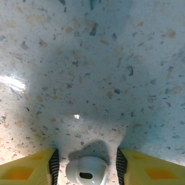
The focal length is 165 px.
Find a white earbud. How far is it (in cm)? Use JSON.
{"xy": [86, 173], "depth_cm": 8.3}
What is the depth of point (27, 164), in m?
0.07
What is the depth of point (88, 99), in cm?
7.4
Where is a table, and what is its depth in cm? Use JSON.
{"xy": [76, 56], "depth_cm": 6.5}
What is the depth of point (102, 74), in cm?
6.8
